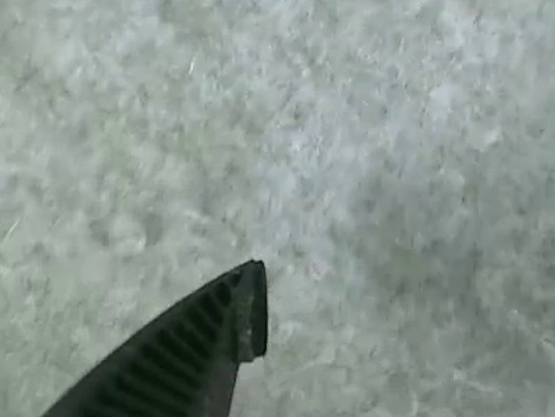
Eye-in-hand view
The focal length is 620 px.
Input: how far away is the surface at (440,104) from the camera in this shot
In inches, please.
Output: 7.1 in
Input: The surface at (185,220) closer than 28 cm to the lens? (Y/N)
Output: Y
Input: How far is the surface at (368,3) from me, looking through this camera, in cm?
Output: 17.1 cm
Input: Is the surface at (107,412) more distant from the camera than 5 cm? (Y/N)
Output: Y
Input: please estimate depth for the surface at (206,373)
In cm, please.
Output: 10.3 cm
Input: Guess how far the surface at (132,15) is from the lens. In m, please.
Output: 0.171 m
